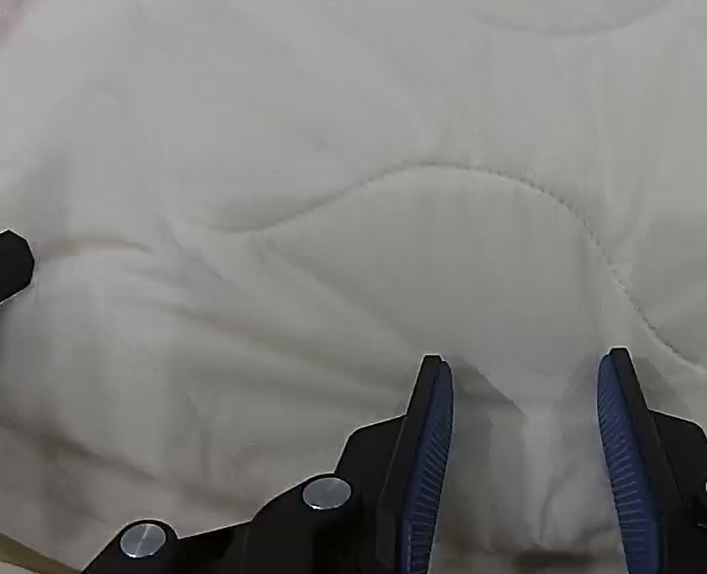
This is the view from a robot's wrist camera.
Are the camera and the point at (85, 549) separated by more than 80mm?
yes

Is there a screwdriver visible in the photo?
No, there is not.

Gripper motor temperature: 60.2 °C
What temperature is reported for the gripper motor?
60.2 °C

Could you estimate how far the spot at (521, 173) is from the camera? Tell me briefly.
I'd say 151mm.

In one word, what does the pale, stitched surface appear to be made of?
Fabric

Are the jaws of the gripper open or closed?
Open

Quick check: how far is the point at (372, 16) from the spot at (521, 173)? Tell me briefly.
They're about 92mm apart.

